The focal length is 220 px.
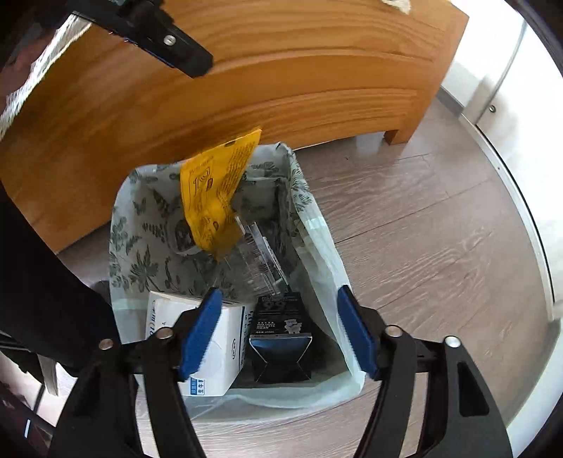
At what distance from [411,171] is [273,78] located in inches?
16.25

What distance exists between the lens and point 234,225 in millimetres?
253

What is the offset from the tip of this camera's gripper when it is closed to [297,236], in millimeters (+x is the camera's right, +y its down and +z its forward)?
(16, -33, 82)

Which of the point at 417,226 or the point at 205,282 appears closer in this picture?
the point at 205,282

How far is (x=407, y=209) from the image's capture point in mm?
421

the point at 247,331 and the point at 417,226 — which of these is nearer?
the point at 247,331

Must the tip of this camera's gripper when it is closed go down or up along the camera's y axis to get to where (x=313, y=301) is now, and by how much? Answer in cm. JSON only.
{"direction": "down", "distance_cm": 3.6}

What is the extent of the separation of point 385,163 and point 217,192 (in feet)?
1.428

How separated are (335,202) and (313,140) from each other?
0.131 metres

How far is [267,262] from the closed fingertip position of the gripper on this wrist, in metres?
0.119

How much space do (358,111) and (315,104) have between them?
0.099m

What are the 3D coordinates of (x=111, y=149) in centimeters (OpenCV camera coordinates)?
(-24.3, -12.1, 22.4)

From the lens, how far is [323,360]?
0.193 m

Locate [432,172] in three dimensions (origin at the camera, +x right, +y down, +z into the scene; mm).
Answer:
(414, -166, 463)

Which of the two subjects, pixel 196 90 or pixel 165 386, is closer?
pixel 165 386

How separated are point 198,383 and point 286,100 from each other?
0.351 metres

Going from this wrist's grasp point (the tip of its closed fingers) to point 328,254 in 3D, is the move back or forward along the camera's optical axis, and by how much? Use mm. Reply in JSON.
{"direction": "forward", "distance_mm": 39}

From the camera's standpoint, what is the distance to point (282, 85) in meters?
0.251

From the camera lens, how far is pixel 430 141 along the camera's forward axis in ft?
1.669

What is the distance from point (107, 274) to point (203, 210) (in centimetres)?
37.4

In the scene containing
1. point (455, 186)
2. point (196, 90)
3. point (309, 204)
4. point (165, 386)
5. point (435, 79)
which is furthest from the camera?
point (455, 186)

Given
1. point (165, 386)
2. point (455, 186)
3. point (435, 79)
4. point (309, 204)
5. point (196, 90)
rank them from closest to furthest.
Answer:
point (165, 386), point (309, 204), point (196, 90), point (435, 79), point (455, 186)

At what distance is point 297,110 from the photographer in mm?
306

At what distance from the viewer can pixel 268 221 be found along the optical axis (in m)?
0.363

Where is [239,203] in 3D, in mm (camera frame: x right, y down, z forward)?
(-57, -42, 299)

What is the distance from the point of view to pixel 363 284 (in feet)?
1.200

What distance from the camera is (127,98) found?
0.570 feet
